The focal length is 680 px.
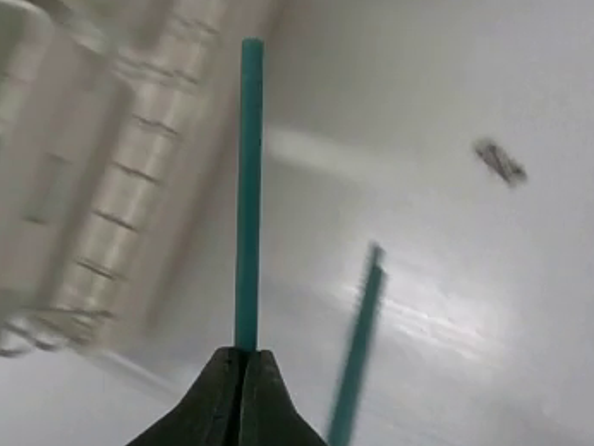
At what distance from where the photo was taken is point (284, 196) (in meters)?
0.395

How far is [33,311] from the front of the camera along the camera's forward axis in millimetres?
308

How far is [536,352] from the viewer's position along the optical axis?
0.322m

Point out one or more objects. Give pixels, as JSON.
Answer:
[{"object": "handle", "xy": [251, 199]}]

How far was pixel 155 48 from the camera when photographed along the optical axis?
332mm

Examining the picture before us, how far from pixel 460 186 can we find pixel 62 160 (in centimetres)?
19.7

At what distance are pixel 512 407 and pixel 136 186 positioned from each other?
0.744 feet

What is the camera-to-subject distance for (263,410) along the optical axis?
10.1cm

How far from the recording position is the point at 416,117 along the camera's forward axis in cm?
37.3

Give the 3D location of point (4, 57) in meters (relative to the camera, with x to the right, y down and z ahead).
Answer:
(-0.122, -0.069, 0.282)

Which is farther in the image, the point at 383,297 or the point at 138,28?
the point at 383,297

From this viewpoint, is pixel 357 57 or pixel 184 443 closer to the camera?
pixel 184 443

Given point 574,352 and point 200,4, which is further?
point 200,4

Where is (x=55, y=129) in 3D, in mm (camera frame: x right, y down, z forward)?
(-99, -38, 277)

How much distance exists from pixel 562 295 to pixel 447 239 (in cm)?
6.2

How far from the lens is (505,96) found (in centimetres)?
35.6

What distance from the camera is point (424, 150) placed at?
1.204 ft

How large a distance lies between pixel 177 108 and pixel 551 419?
248mm
